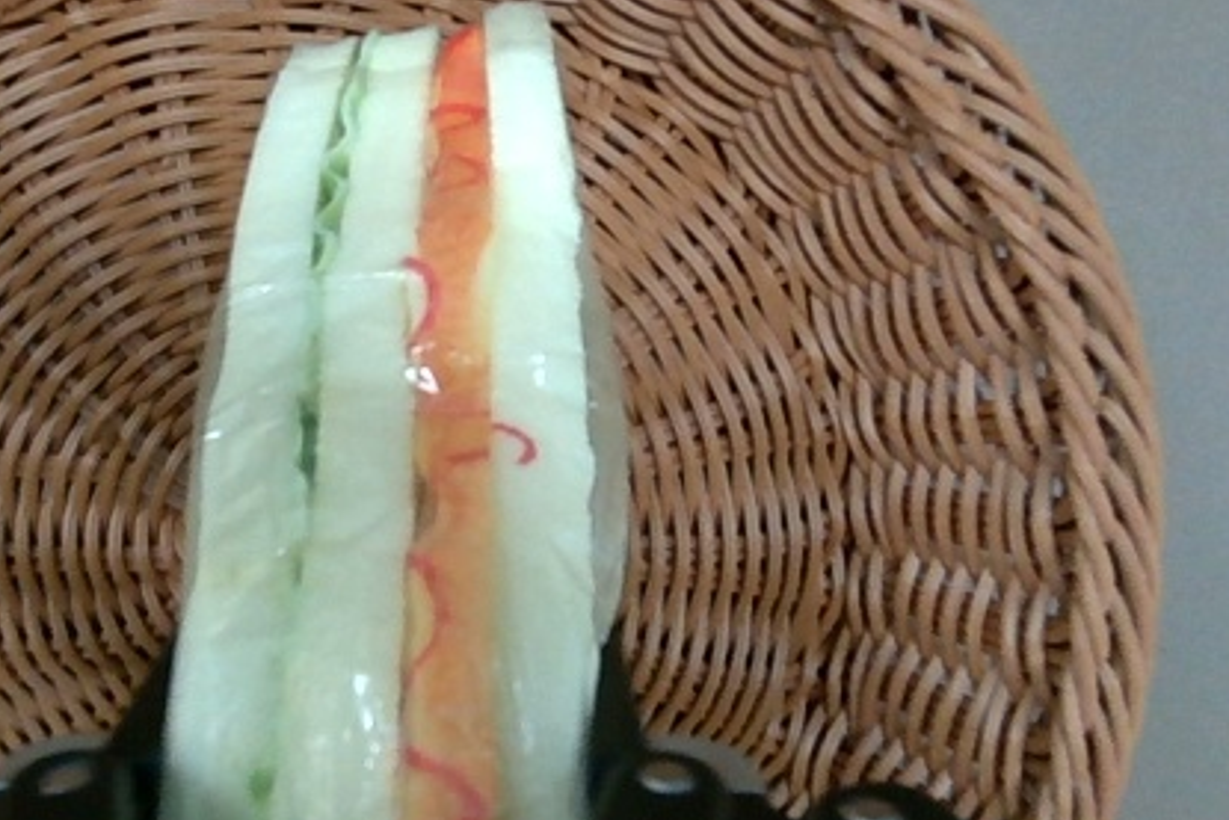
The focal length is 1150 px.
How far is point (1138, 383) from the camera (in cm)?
18.2
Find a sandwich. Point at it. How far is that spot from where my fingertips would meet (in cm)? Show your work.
Where the fingertips would meet: at (402, 679), depth ≈ 16.3 cm
Sandwich: at (407, 534), depth ≈ 13.1 cm
Ahead = object depth − fingertip depth = 13.1 − 16.3 = -3.2 cm
Right of the fingertips ≈ 0.3 cm
Down from the fingertips ≈ -2.7 cm
Straight-line distance = √(ahead² + right² + down²) = √((-3.2)² + 0.3² + (-2.7)²) = 4.2 cm
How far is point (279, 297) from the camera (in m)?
0.148
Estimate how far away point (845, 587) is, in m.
0.232
